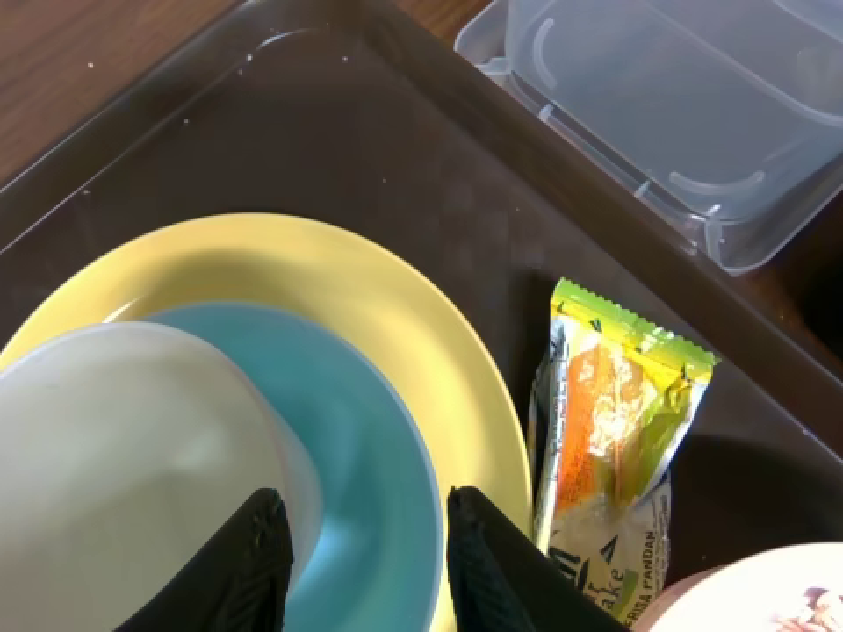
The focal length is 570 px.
Starting from the middle of the photo, should the arm slide right or left to touch the snack wrapper? Answer in JSON. Answer: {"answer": "right"}
In normalised coordinates running from -1 at the right edge to +1 at the left edge, is the yellow plate located at (281, 262)'s horizontal coordinate positive or negative? Answer in JSON. Answer: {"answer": "positive"}
If the gripper closed right now aiming at the snack wrapper, on which side of the snack wrapper, from the camera's view, would the gripper close, left or right? Answer in JSON. Answer: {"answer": "left"}
